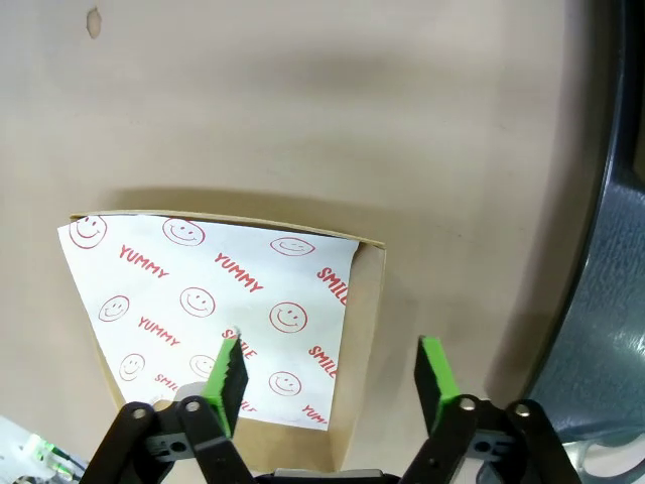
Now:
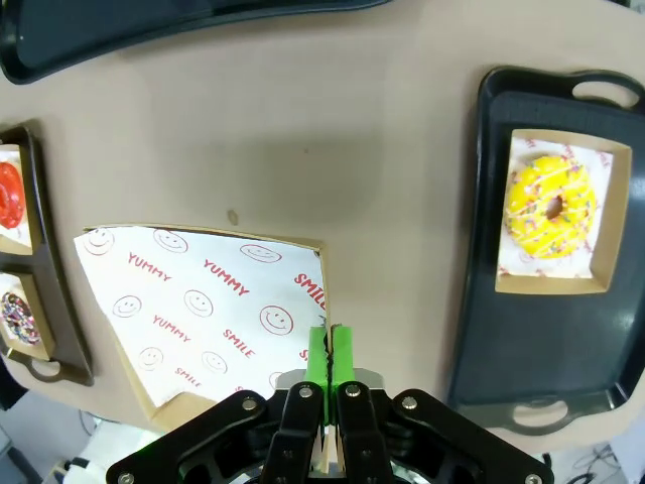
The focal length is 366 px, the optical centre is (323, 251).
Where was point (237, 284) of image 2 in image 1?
moved
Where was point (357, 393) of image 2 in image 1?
on the gripper
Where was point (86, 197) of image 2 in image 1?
out of view
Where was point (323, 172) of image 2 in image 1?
out of view
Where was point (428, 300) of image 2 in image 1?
[499, 227]
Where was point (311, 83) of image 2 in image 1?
out of view
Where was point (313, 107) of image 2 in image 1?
out of view
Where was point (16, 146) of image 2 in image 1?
out of view
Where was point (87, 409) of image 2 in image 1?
out of view
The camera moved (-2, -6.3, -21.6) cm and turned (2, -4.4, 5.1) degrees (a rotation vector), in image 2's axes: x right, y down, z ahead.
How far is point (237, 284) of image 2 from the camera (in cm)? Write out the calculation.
Match in image 1: it moved, so can't triangulate
Estimated depth ≈ 16.1 cm
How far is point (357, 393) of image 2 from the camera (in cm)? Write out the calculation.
Match in image 1: it moves with the camera, so can't triangulate
Estimated depth ≈ 10.9 cm
